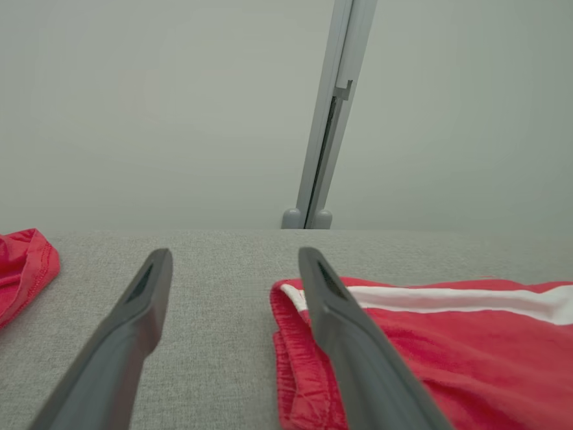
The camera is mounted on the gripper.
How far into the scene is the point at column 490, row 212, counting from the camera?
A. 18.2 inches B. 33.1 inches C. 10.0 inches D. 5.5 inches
B.
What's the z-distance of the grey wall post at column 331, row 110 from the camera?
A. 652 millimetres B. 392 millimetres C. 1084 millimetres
A.
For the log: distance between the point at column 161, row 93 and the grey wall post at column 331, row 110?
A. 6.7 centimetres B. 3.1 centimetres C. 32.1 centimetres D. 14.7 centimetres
C.
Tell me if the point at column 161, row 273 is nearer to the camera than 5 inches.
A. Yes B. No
A.
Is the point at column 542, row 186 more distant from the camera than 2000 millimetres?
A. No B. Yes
A.
